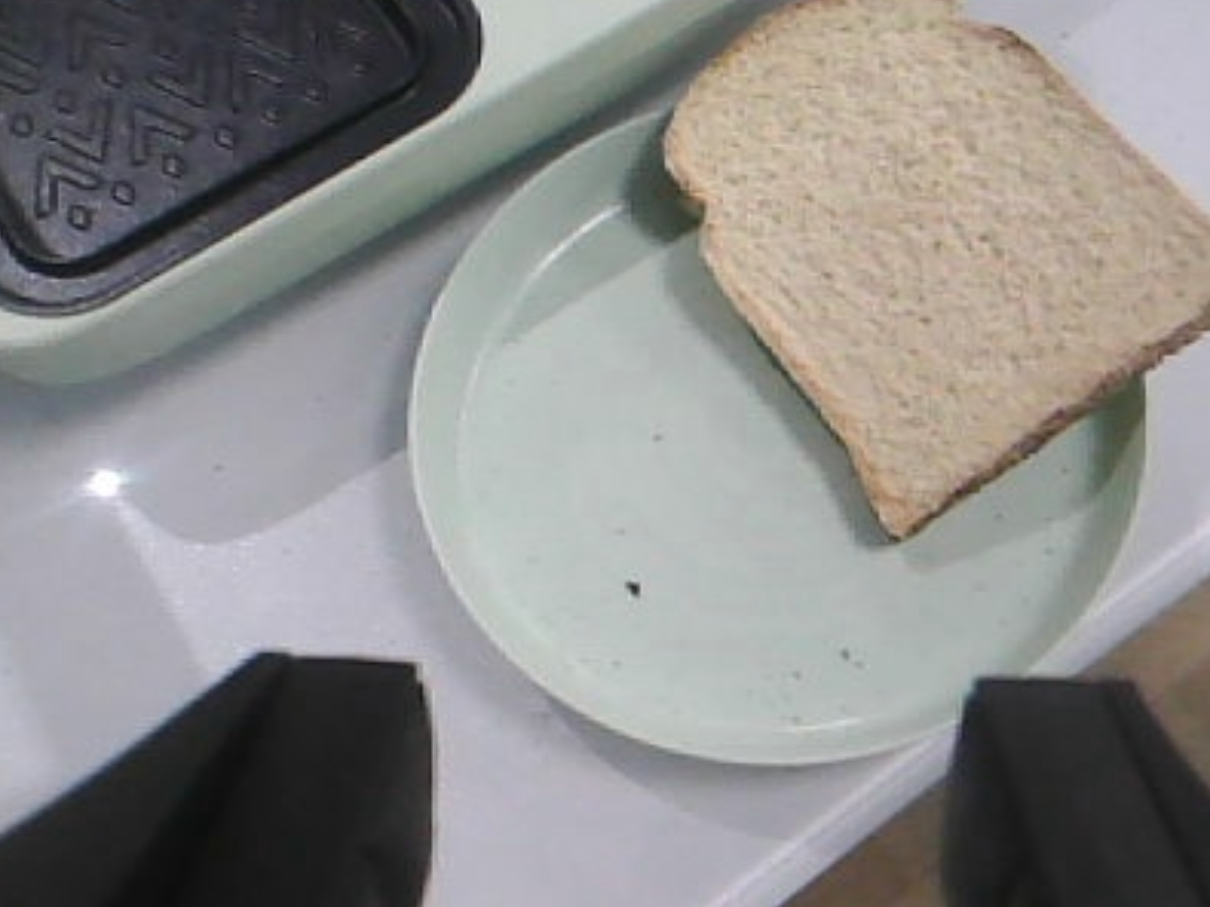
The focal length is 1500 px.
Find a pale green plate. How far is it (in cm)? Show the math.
Location: (654, 525)
Opposite edges: (436, 311), (1041, 652)
Size in pixels = √((1041 − 436)² + (652 − 311)²) = 694 px
Real size ≈ 17.5 cm
Distance = focal length × real size ÷ size in pixels = 1500 × 17.5 ÷ 694 = 37.8 cm
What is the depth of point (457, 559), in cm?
36.4
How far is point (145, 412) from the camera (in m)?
0.401
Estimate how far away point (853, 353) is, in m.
0.381
